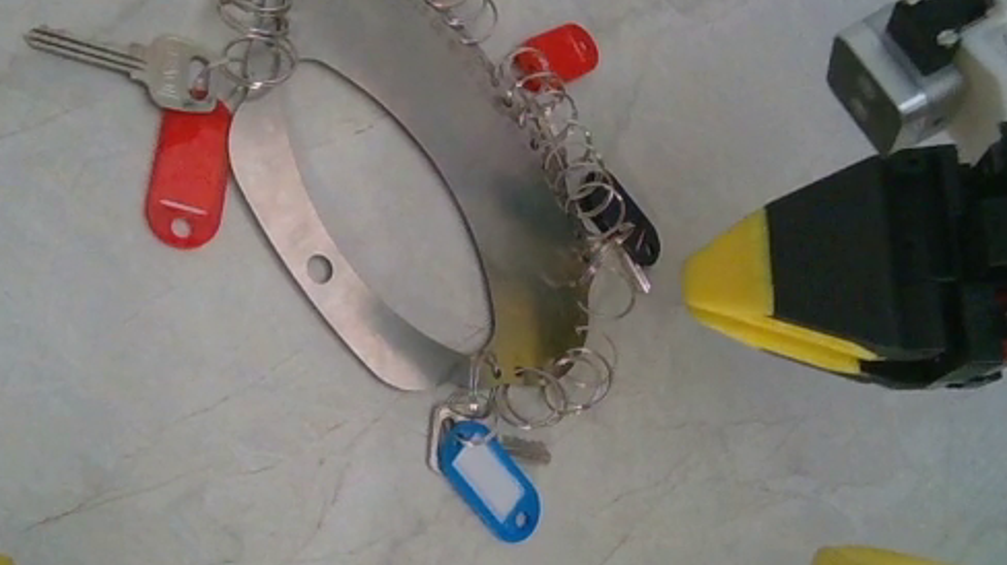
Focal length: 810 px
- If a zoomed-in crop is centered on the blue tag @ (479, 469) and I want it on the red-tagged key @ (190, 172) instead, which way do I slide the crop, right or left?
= left
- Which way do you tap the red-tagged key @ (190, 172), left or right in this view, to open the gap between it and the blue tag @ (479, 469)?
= left
